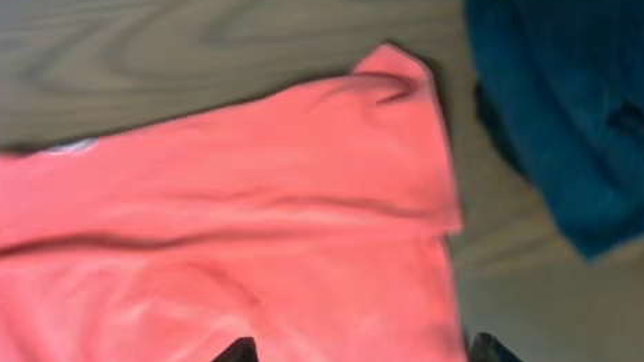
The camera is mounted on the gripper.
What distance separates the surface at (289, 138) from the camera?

40.5 cm

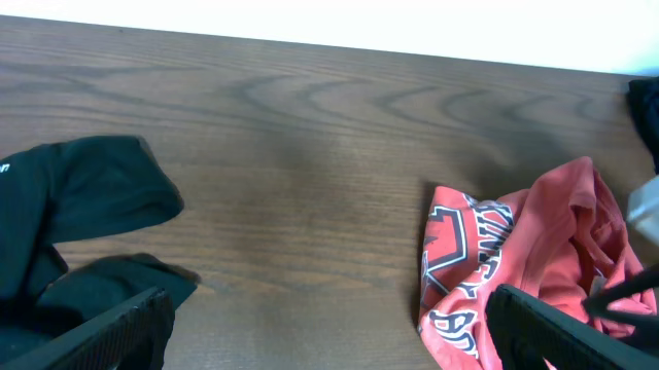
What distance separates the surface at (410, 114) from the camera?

47.1 cm

